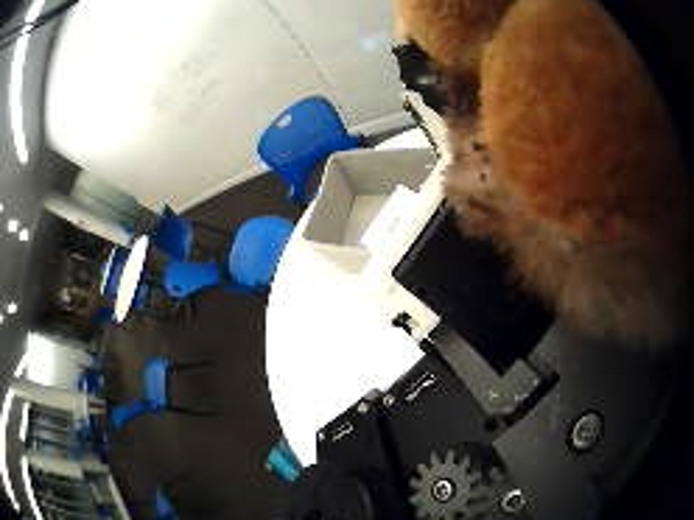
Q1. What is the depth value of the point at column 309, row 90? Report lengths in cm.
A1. 136.2 centimeters

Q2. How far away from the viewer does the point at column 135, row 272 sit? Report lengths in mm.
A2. 1283 millimeters

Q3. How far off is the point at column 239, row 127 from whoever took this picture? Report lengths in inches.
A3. 64.9 inches

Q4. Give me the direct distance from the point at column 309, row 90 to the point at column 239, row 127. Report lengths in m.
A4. 0.805 meters

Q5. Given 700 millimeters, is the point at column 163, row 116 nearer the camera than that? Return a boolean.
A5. false

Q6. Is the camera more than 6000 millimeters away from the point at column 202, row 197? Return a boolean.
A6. false

